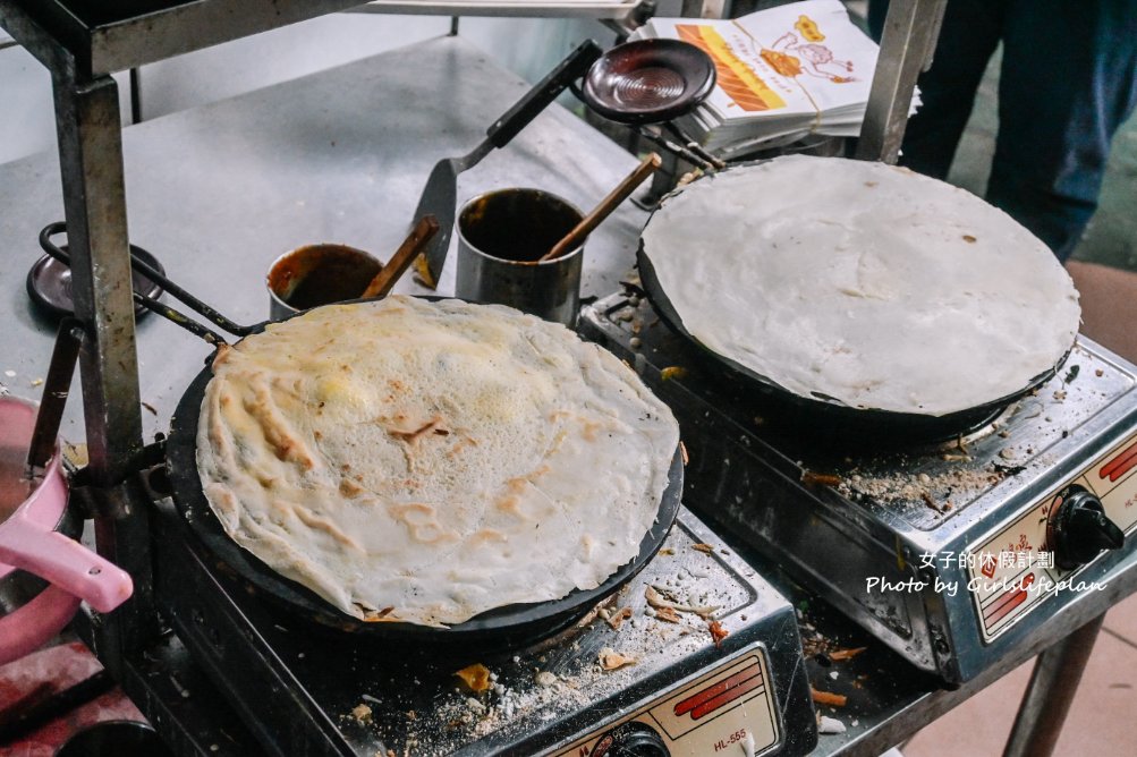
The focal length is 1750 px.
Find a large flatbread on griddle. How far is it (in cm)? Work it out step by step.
Pixel: (433, 457)
Endpoints: (198, 440), (665, 474)
Span in pixels = √((665 - 198)² + (474 - 440)²) = 468 px
Physical span ≈ 30.8 cm
Depth = focal length × physical span / span in pixels = 1750 × 30.8 / 468 = 115.2 cm
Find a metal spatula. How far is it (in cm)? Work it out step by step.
Pixel: (493, 137)
Endpoints: (416, 268), (587, 40)
Span in pixels = √((587 - 416)² + (268 - 40)²) = 285 px
Physical span ≈ 24.8 cm
Depth = focal length × physical span / span in pixels = 1750 × 24.8 / 285 = 152.3 cm
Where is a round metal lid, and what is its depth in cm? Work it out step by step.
Pixel: (60, 285)
Endpoints: (27, 287), (164, 272)
Span in pixels = √((164 - 27)² + (287 - 272)²) = 138 px
Physical span ≈ 11.4 cm
Depth = focal length × physical span / span in pixels = 1750 × 11.4 / 138 = 144.6 cm
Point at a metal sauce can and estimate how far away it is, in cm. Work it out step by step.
Pixel: (517, 253)
Endpoints: (473, 198), (576, 323)
Span in pixels = √((576 - 473)² + (323 - 198)²) = 162 px
Physical span ≈ 13.0 cm
Depth = focal length × physical span / span in pixels = 1750 × 13.0 / 162 = 140.4 cm
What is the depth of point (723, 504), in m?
1.341
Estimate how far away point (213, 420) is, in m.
1.130
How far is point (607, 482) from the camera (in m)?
1.155
